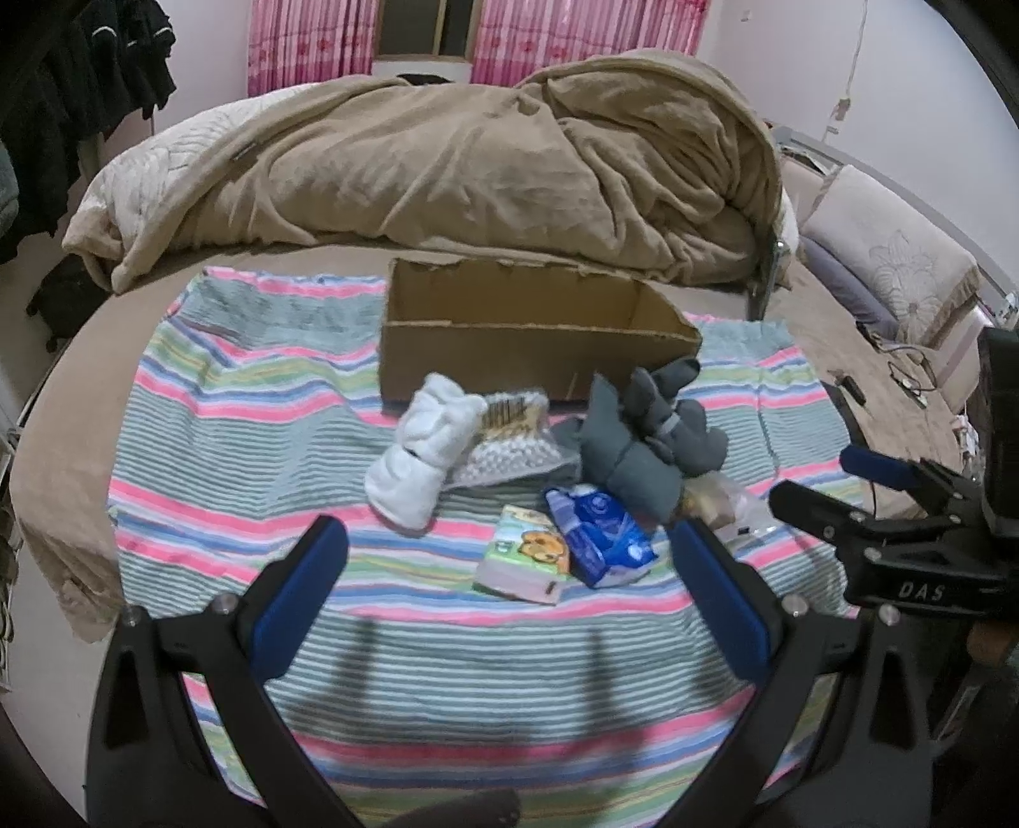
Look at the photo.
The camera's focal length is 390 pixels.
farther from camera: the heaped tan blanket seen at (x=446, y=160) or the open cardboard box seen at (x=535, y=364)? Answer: The heaped tan blanket.
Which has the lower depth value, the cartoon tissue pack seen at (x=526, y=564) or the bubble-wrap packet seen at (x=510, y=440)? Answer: The cartoon tissue pack.
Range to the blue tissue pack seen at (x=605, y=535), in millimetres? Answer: 225 mm.
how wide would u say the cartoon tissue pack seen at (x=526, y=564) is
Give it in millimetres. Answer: 44 mm.
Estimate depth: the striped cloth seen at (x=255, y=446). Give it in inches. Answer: 10.2 in.
